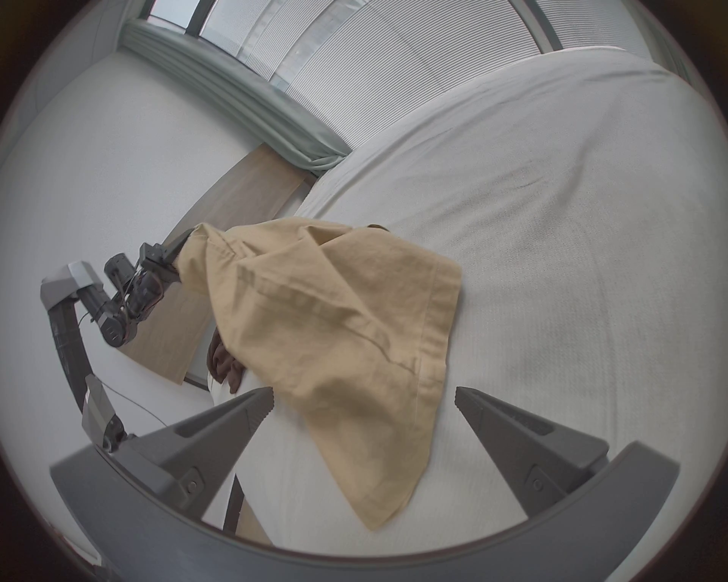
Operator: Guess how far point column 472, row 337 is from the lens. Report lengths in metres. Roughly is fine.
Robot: Depth: 0.13 metres.
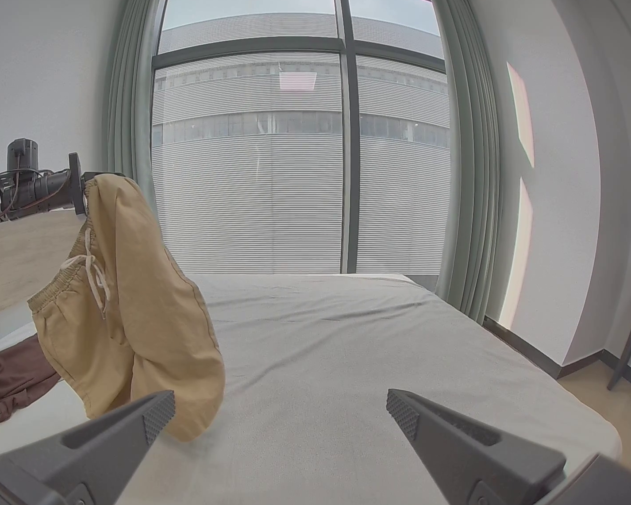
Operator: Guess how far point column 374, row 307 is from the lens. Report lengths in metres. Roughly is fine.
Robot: Depth: 0.95 metres.
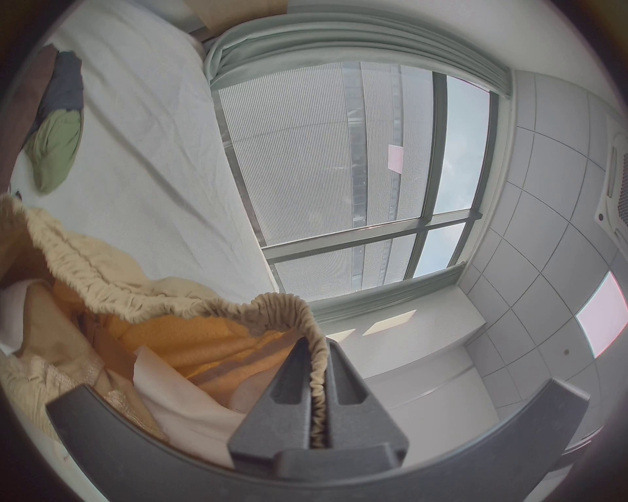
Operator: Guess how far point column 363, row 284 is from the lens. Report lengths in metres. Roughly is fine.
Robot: Depth: 1.92 metres.
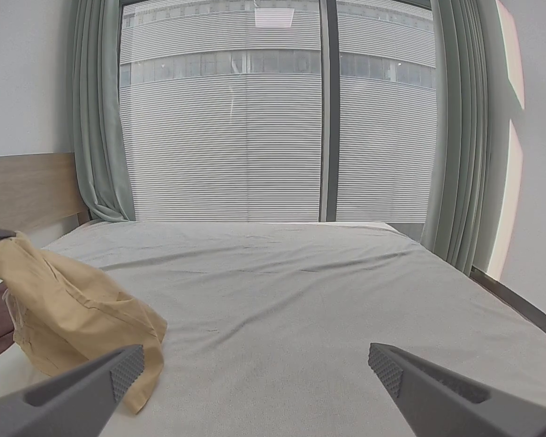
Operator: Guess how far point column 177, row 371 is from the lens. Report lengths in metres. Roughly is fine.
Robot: Depth: 0.40 metres.
